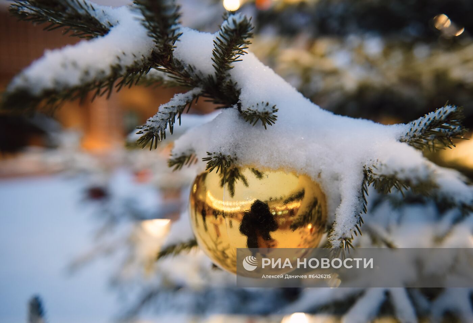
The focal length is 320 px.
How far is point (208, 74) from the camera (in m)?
0.187
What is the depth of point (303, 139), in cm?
20.1
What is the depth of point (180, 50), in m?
0.180
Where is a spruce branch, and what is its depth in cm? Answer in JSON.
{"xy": [358, 215], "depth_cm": 17.6}
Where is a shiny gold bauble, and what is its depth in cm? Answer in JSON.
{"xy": [256, 213], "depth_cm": 20.0}
